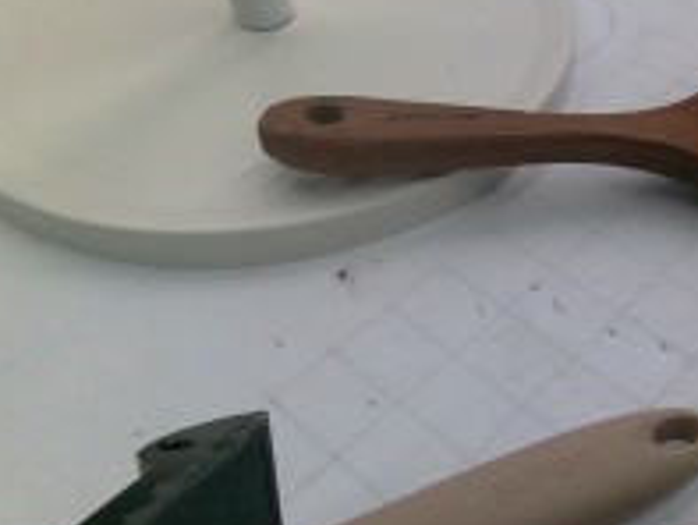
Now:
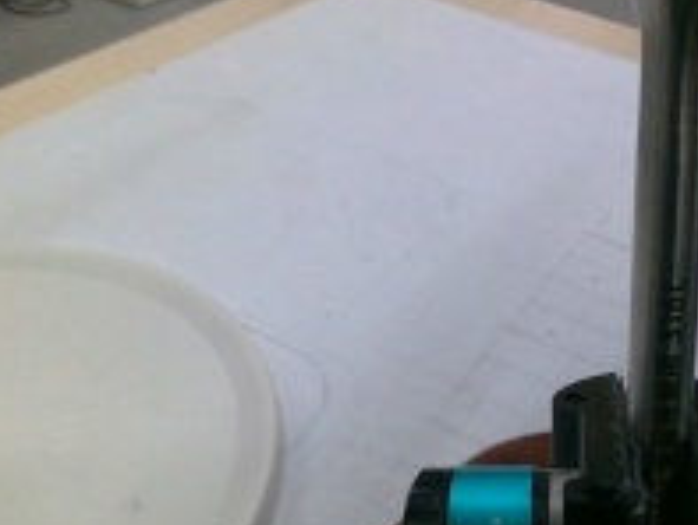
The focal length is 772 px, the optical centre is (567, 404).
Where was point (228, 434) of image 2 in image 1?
[531, 29]
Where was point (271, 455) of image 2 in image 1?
[568, 49]
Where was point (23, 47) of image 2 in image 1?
out of view
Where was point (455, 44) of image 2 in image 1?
out of view
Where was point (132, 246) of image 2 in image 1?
out of view
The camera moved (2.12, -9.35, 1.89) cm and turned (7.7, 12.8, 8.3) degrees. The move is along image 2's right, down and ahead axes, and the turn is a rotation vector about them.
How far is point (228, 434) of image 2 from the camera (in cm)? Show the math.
In image 1: (531, 29)
Lens distortion: small
Without the rotation = (531, 29) rotated by (-7.7, -12.8, -8.3) degrees = (314, 158)
Shift in y = 158 - 434 = -276 px
Pixels from centre = 158 - 404 = -246 px
Depth = (focal length * move down - pixels from centre * move ahead) / shift = (772 * (-9.35) - (-246) * 1.89) / (-276) = (-7218.2 - (-464.94)) / (-276) = -6753.26 / (-276) = 24.5 cm
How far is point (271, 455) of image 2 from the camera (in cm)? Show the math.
In image 1: (568, 49)
Lens distortion: small
Without the rotation = (568, 49) rotated by (-7.7, -12.8, -8.3) degrees = (354, 175)
Shift in y = 175 - 455 = -280 px
Pixels from centre = 175 - 404 = -229 px
Depth = (focal length * move down - pixels from centre * move ahead) / shift = (772 * (-9.35) - (-229) * 1.89) / (-280) = (-7218.2 - (-432.81)) / (-280) = -6785.39 / (-280) = 24.2 cm
